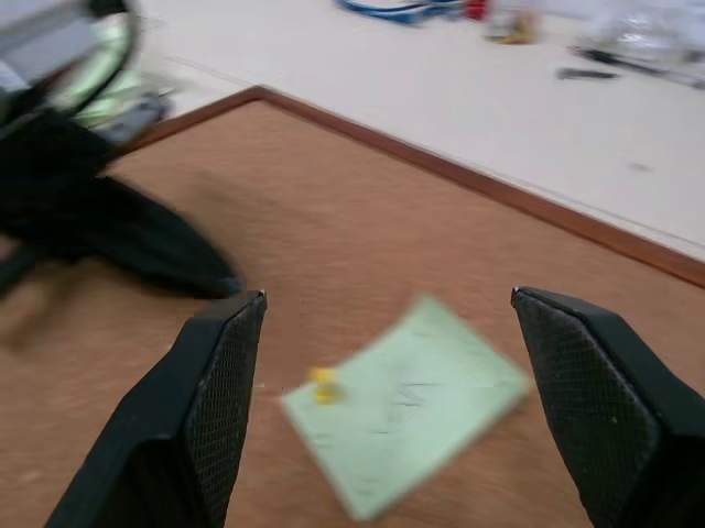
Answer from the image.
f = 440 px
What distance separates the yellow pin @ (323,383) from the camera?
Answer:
16.1 centimetres
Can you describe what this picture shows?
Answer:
A gripper with two black fingers is held over a brown board, where a pale green piece of paper lies with a yellow pin, beside a white surface with some clutter.
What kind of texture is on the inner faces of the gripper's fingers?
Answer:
The inner faces have a fine grid-like texture.
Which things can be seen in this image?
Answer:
There are two black gripper fingers, a brown board with a darker border, a pale green paper, a yellow pin, a black object on the left, a blue cable and some small items on a white surface.
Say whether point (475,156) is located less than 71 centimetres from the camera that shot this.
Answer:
Yes
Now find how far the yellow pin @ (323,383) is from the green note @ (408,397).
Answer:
3.2 centimetres
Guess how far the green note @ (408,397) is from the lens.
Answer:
15.9 centimetres
